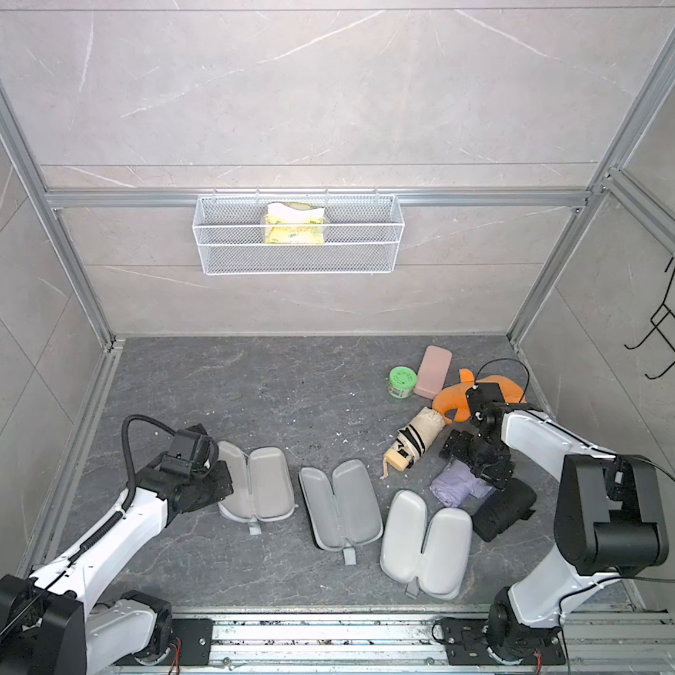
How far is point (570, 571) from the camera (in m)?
0.519
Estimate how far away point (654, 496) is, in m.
0.482
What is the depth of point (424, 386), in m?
1.090
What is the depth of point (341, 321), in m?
1.231
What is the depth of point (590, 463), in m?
0.493
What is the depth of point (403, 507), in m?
0.902
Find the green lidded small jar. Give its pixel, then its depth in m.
(402, 379), 1.072 m
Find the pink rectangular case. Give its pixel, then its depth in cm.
(435, 365), 113.1 cm
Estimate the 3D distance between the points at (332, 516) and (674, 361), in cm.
68.2
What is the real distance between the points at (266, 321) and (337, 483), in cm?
51.7
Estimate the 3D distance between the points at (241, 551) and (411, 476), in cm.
40.4
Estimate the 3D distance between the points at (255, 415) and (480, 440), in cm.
52.1
